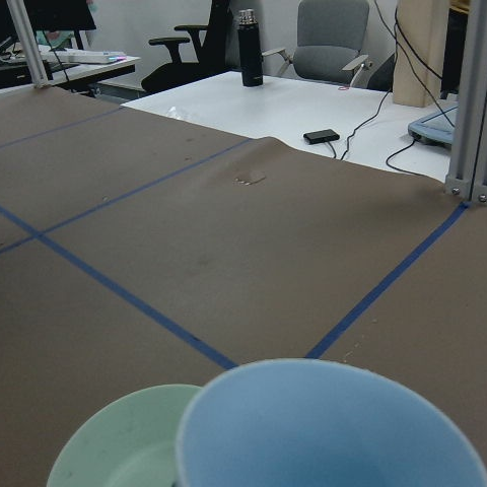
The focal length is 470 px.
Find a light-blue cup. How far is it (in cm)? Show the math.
Location: (295, 421)
Edge pixels: (181, 423), (451, 423)
Apparent size = 451 − 181 = 270 px
Physical size ≈ 9.5 cm
Distance from the camera = focal length × physical size / apparent size = 470 × 9.5 / 270 = 16.5 cm
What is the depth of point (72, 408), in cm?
36.1
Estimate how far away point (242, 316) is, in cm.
43.7
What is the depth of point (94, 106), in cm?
109.8
